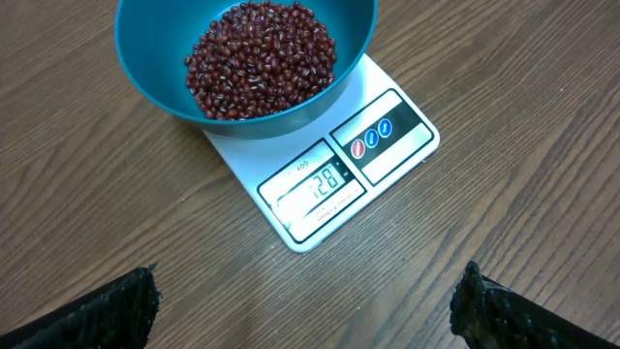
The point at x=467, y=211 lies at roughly 249 millimetres from the camera.
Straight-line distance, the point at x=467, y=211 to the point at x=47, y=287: 341 millimetres.
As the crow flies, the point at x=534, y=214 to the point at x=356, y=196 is 141 millimetres.
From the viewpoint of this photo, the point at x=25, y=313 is 245 millimetres away.
